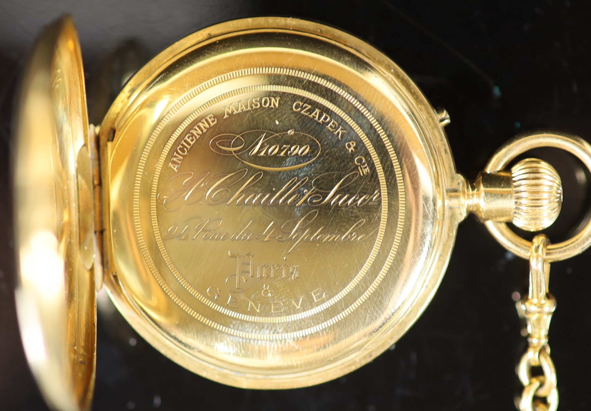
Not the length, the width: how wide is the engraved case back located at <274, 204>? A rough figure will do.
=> 5 cm.
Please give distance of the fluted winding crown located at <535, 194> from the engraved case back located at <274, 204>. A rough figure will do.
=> 4 cm.
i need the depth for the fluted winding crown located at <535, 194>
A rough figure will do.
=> 8 cm.
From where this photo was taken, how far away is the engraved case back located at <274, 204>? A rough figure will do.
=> 8 cm.
